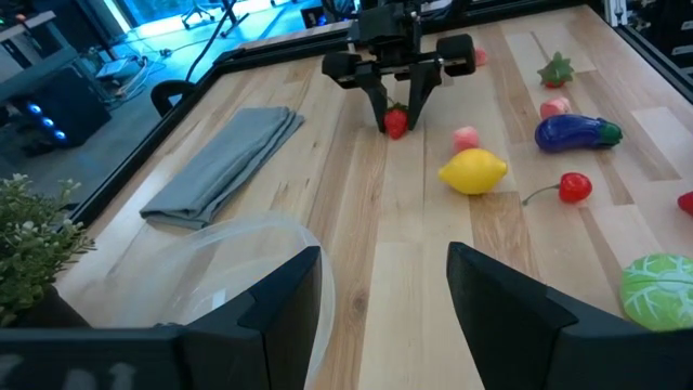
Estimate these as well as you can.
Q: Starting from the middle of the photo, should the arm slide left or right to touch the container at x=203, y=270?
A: left
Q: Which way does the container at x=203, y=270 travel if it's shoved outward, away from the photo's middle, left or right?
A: left
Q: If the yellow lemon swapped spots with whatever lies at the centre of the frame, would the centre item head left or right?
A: right
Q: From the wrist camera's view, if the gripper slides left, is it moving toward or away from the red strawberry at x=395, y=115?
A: away from
